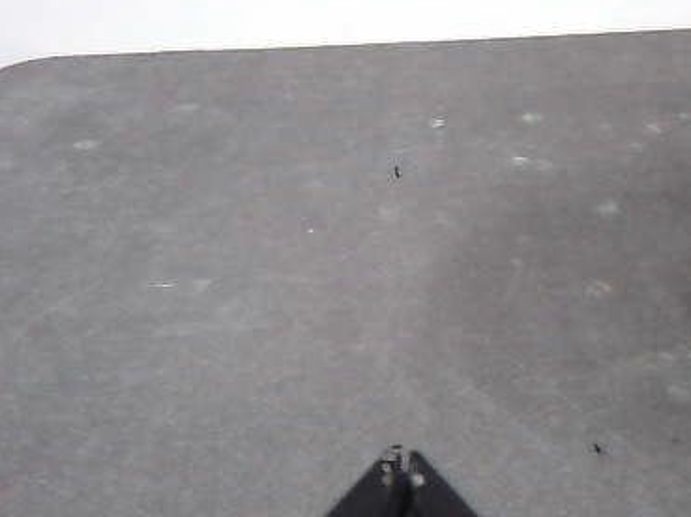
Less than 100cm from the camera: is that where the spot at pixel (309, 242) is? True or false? true
